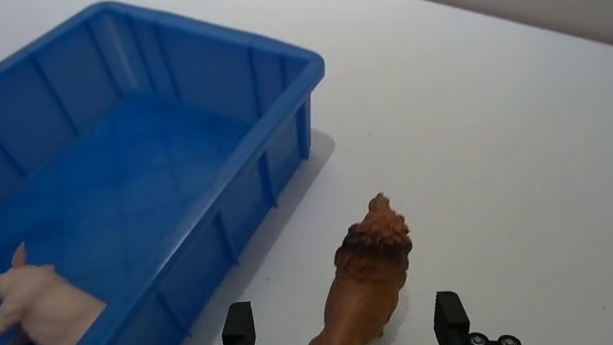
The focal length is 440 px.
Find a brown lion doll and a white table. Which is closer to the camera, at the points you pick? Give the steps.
Brown lion doll: pixel (360, 284), depth: about 18.7 cm
White table: pixel (553, 166), depth: about 30.9 cm
Compare the depths: 18.7 < 30.9
Answer: brown lion doll
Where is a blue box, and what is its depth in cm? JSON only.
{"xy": [256, 181], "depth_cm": 24.3}
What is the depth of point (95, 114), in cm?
32.0
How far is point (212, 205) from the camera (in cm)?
19.4
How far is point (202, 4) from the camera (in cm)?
45.0
